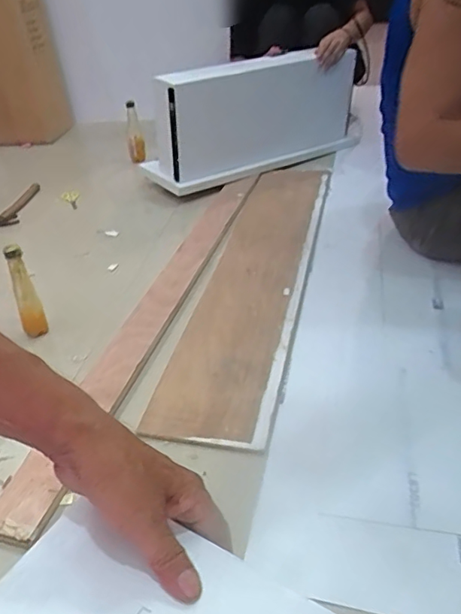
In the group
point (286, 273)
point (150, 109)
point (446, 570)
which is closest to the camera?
point (446, 570)

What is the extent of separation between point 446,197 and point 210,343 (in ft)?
1.78

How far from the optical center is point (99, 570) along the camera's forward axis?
325mm

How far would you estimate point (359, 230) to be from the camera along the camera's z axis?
4.405 ft

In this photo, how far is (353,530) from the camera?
0.66 meters

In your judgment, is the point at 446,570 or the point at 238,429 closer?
the point at 446,570

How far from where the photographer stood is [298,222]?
1410mm

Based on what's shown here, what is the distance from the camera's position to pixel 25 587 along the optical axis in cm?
31.8

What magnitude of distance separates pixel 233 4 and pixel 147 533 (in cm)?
198.6

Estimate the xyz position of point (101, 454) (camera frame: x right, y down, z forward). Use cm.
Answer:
(-7.9, 9.0, 30.8)

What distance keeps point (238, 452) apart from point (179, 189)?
96.7cm

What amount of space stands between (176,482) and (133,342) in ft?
2.26

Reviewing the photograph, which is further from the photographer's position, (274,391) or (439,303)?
(439,303)

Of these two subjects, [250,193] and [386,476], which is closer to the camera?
[386,476]

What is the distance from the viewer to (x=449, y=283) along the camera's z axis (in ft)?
3.57

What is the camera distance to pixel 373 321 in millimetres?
1035

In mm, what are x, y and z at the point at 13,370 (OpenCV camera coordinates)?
(-133, 39, 311)

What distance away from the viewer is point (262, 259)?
128.0 centimetres

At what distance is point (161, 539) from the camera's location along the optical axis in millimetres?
307

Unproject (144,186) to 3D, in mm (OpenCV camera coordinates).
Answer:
(-293, -404, 1804)

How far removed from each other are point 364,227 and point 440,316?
0.41 meters

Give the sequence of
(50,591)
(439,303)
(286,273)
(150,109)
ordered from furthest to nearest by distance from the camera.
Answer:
(150,109) > (286,273) > (439,303) > (50,591)

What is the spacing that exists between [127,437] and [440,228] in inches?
39.33
